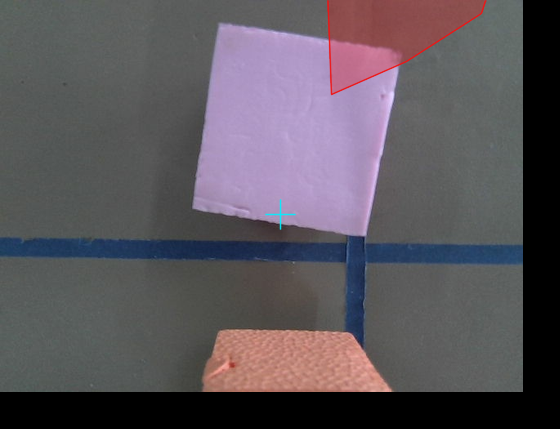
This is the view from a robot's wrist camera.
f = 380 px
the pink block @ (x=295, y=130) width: 6.1 centimetres
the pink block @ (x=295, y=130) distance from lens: 12.7 centimetres
